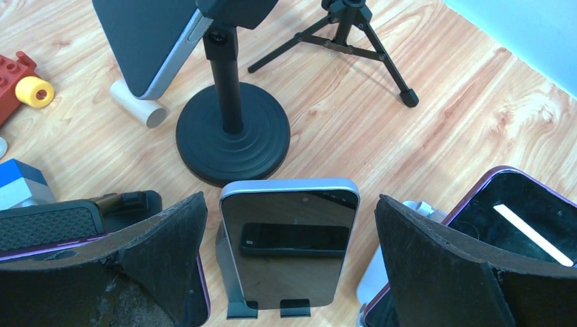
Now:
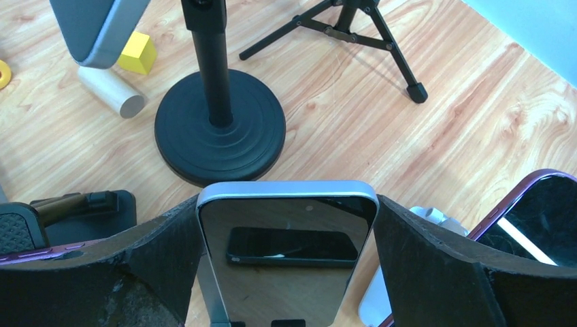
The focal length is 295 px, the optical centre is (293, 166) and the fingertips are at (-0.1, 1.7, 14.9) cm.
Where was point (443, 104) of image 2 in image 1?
[434, 107]
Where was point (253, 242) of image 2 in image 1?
[264, 235]
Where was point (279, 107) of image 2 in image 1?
[284, 115]
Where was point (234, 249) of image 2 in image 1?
[246, 242]
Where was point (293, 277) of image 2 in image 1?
[300, 266]
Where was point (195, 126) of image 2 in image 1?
[211, 134]
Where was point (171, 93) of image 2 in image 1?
[189, 106]
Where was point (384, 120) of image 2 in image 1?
[379, 123]
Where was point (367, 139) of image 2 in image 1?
[364, 141]
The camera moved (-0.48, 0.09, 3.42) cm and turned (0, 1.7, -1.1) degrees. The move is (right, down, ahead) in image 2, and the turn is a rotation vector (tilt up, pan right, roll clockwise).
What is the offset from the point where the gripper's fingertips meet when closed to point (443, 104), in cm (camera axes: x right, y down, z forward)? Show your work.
Same point in image 1: (434, 107)
Lens distortion: small
Corrected for the turn = (434, 107) rotated by (0, -1.7, 1.1) degrees = (424, 110)
Shift in x = 424 − 443 = -19 px
Pixels from centre = 424 − 293 = 131 px
Depth = (focal length × move right − pixels from centre × move ahead) ÷ shift = (295 × (-0.48) − 131 × 3.42) ÷ (-19) = (-141.6 − 448.02) ÷ (-19) = -589.62 ÷ (-19) = 31.0 cm
Right of the camera = (x − centre x) × depth ÷ focal length = (443 − 293) × 31.0 ÷ 295 = 15.8 cm
Down from the camera = (y − centre y) × depth ÷ focal length = (104 − 166) × 31.0 ÷ 295 = -6.5 cm
From the fingertips = (right, down, depth) − fingertips = (15.8, -6.5, 31.0) − (-0.1, 1.7, 14.9) = (15.9, -8.2, 16.1) cm
Would the fingertips close on that exact spot? no
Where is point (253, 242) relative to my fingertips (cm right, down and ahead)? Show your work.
Same point in image 1: (264, 235)
Lens distortion: small
Corrected for the turn = (264, 235) rotated by (0, -1.7, 1.1) degrees = (254, 235)
Shift in y = 235 − 242 = -7 px, too small to triangulate
Depth ≈ 13.1 cm
Right of the camera = (x − centre x) × depth ÷ focal length = (253 − 293) × 13.1 ÷ 295 = -1.8 cm
Down from the camera = (y − centre y) × depth ÷ focal length = (242 − 166) × 13.1 ÷ 295 = 3.4 cm
From the fingertips = (right, down, depth) − fingertips = (-1.8, 3.4, 13.1) − (-0.1, 1.7, 14.9) = (-1.7, 1.7, -1.8) cm
Would the fingertips close on that exact spot? yes
